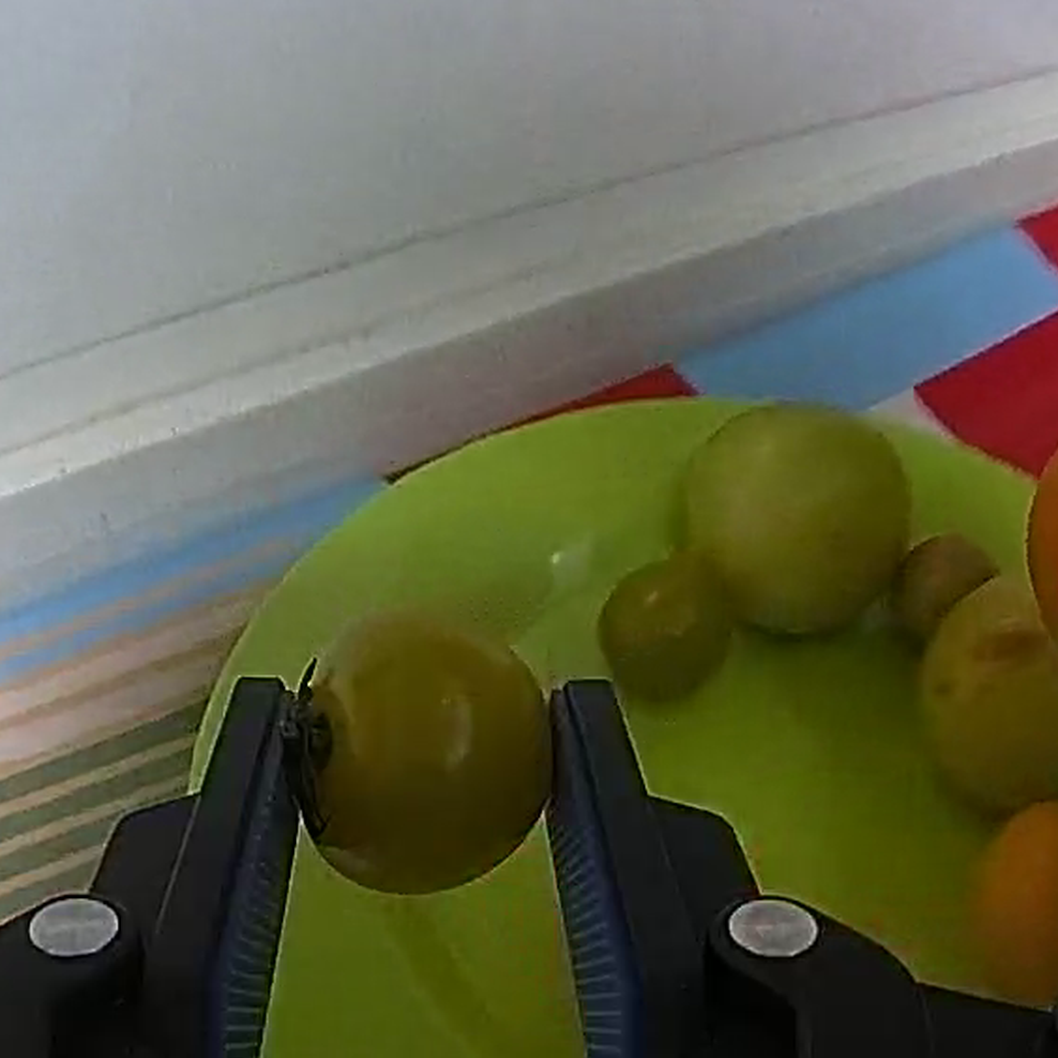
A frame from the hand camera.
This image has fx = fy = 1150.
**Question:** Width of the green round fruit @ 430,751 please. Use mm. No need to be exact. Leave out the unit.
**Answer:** 22

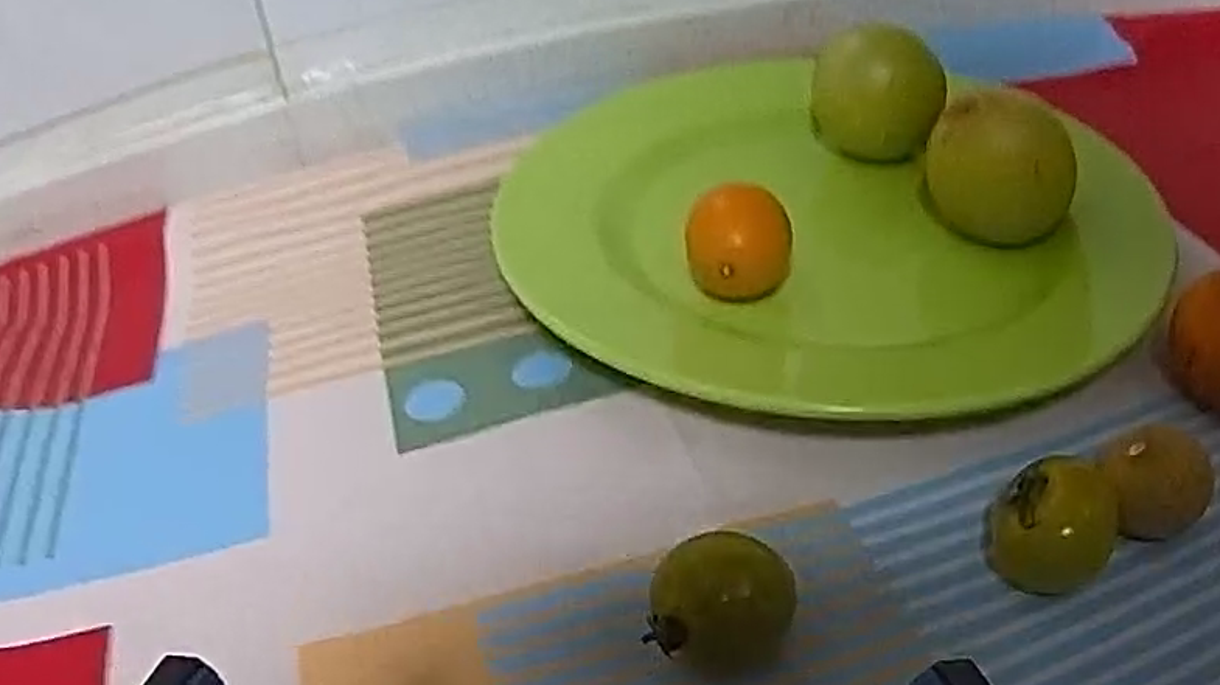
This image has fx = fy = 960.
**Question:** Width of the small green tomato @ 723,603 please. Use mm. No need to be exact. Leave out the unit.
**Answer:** 29

